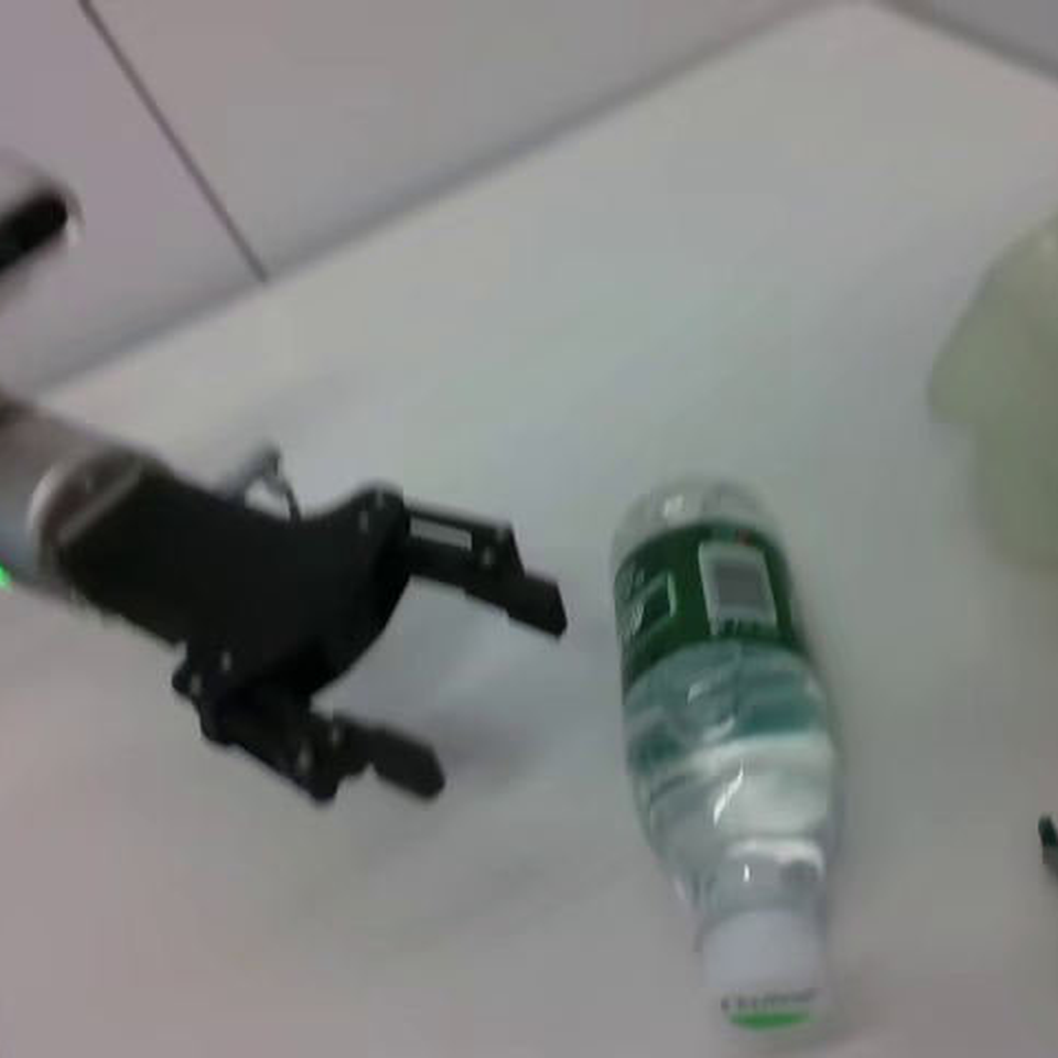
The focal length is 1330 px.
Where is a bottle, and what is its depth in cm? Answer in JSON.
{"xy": [728, 739], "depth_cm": 36.0}
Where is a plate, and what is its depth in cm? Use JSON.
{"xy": [1048, 422], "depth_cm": 44.2}
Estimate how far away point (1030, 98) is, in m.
0.652
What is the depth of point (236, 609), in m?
0.369
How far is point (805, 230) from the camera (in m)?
0.633
